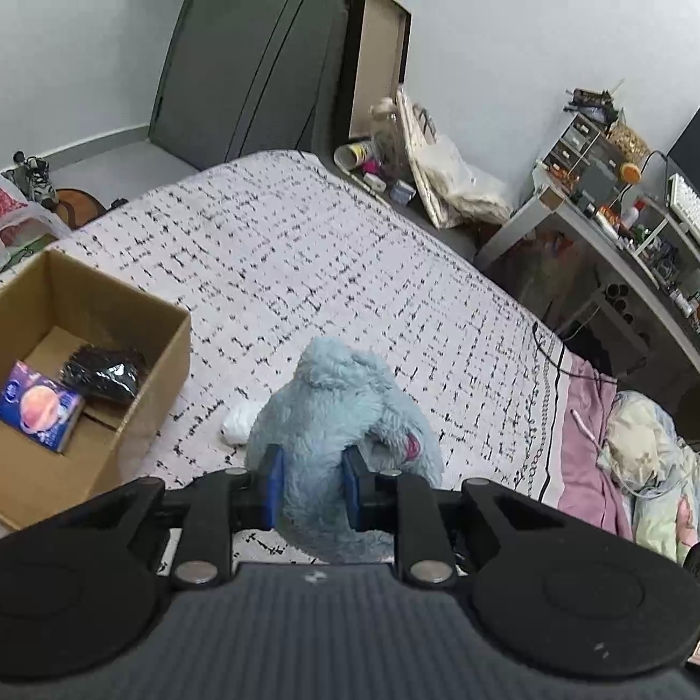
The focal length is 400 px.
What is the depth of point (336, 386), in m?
0.156
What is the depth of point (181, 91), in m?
1.269
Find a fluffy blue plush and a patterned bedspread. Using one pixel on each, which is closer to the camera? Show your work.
Fluffy blue plush: at (343, 397), depth ~ 15.3 cm
Patterned bedspread: at (274, 253), depth ~ 50.7 cm
Compare the depths: 15.3 < 50.7
Closer to the camera: fluffy blue plush
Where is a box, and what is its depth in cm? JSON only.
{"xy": [59, 305], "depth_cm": 31.3}
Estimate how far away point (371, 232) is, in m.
0.639
